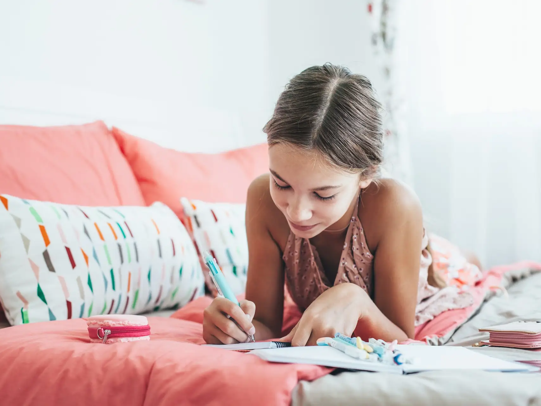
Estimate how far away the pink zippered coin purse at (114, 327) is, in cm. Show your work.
Edge pixels: (88, 330), (149, 326)
True span ~ 10.3 cm
Span in pixels = sqrt((149 - 88)**2 + (330 - 326)**2) = 61 px
Focal length ~ 540 px
Depth = focal length * true span / span in pixels = 540 * 10.3 / 61 = 91.2 cm
